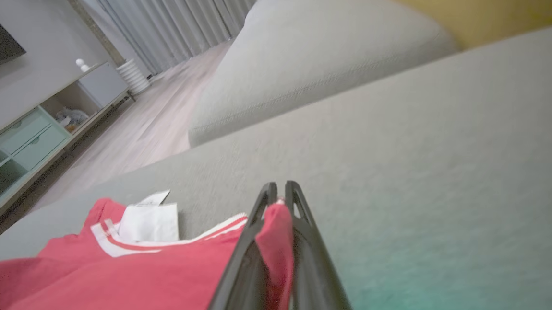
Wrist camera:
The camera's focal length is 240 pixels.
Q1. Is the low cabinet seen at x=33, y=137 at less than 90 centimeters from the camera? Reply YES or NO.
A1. NO

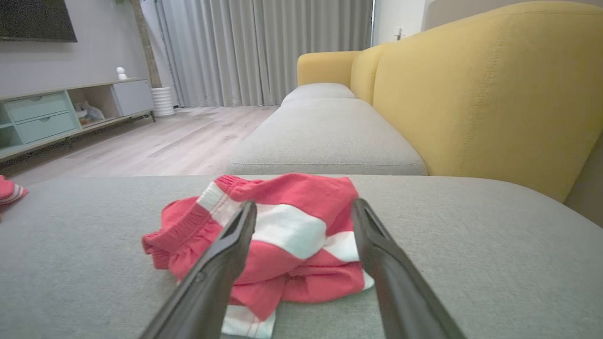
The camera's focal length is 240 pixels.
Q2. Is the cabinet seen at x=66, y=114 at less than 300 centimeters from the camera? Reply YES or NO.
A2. YES

